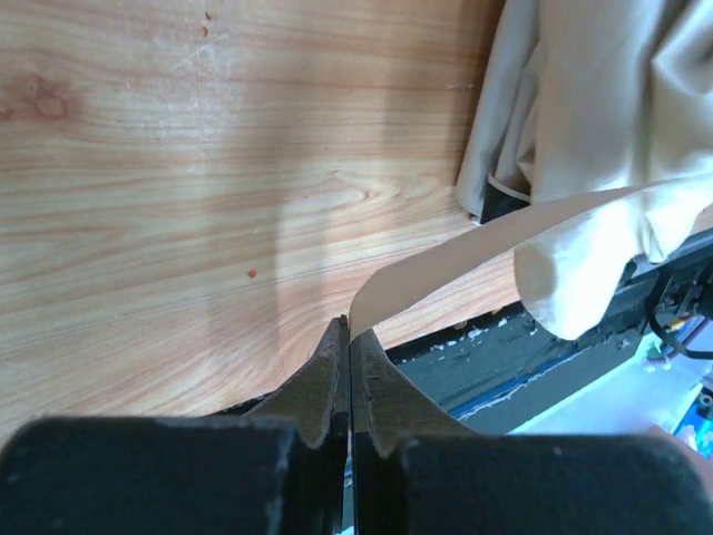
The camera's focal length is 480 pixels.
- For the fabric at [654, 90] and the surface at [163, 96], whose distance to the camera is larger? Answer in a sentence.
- Given the fabric at [654, 90] and the surface at [163, 96], the farther one from the lens is the fabric at [654, 90].
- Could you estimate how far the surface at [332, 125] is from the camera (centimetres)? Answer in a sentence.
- The distance from the camera to the surface at [332, 125] is 15.2 centimetres.
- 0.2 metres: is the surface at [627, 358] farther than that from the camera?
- Yes.
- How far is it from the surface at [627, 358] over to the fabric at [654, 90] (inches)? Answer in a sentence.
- Between the surface at [627, 358] and the fabric at [654, 90], the distance is 14.8 inches.
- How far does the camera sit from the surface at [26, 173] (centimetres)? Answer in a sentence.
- Along the camera's viewing axis, the surface at [26, 173] is 11.1 centimetres out.
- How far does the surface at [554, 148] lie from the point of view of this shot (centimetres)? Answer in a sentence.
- The distance from the camera to the surface at [554, 148] is 15.9 centimetres.
